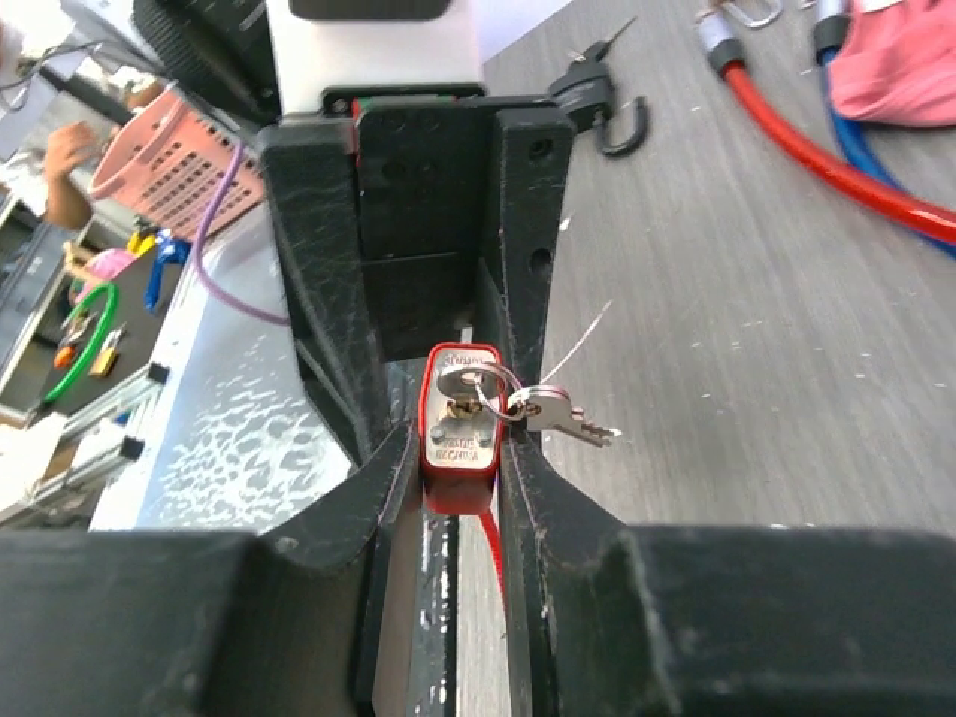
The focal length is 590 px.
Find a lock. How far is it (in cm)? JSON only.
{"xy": [459, 433], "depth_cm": 12.8}
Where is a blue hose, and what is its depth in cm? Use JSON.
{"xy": [847, 130], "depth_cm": 33.5}
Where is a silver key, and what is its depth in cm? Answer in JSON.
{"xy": [548, 407], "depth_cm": 13.2}
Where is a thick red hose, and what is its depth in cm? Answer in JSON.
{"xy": [923, 217], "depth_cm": 27.8}
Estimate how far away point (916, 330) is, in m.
0.276
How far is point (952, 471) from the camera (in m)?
0.244
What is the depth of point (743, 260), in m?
0.351
